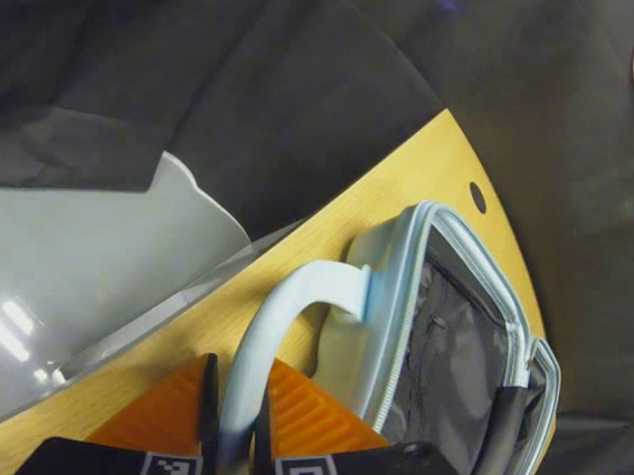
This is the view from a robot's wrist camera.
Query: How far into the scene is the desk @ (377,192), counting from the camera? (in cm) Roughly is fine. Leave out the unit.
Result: 31
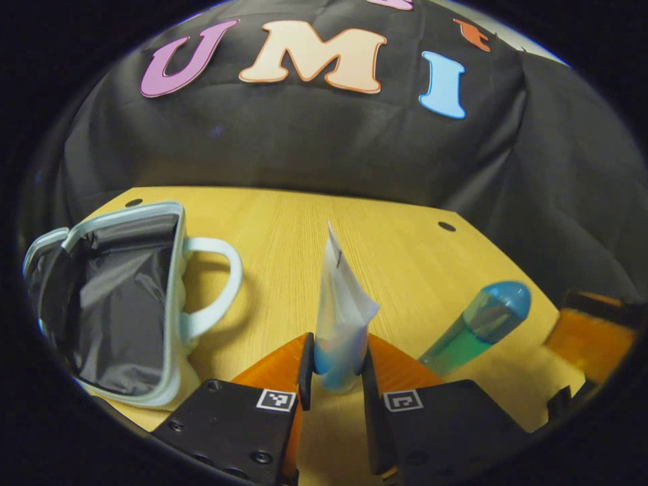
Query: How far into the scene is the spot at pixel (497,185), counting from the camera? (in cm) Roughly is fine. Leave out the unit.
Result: 56
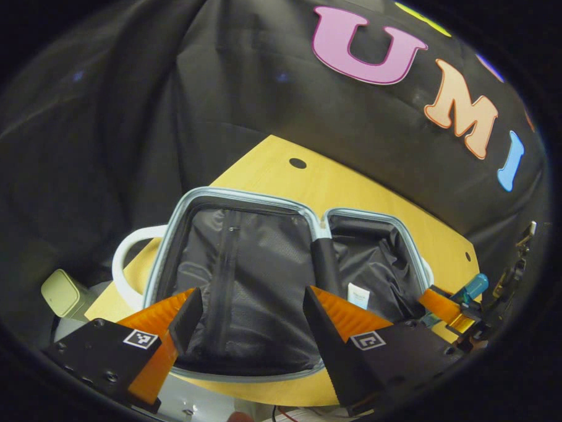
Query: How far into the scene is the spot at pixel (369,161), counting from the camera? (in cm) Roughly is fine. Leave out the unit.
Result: 60
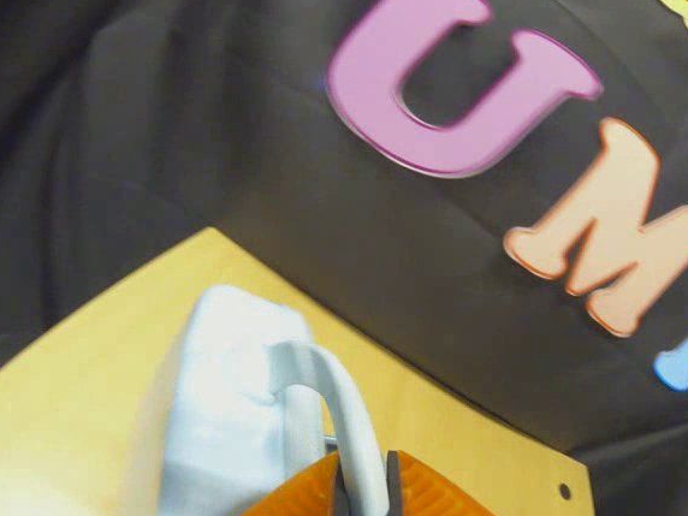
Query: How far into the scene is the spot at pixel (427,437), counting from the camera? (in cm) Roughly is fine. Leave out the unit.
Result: 57
